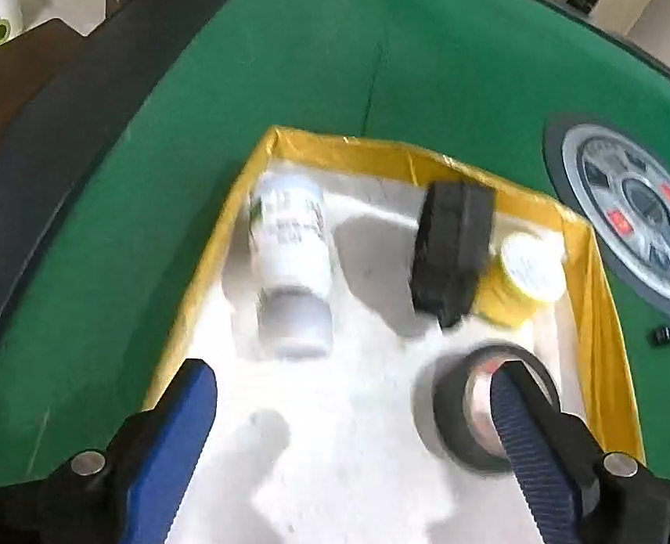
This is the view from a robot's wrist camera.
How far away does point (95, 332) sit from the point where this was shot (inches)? Roughly 7.2 in from the viewpoint.
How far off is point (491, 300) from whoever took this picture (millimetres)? Roughly 230 mm.
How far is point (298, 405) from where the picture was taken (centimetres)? That's 18.7 cm.
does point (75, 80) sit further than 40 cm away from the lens no
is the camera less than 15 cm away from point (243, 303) no
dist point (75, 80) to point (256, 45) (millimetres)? That's roughly 132 mm.
